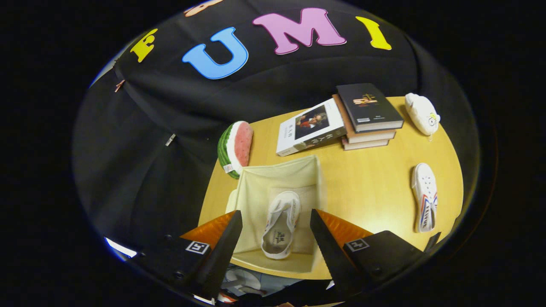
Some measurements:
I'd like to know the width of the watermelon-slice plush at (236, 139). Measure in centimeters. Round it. 14 centimeters
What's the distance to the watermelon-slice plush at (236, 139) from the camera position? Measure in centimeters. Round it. 54 centimeters
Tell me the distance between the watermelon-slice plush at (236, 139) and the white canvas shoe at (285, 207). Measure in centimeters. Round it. 35 centimeters
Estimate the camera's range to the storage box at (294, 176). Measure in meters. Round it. 0.35 meters
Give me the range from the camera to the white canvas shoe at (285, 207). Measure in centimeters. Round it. 40 centimeters
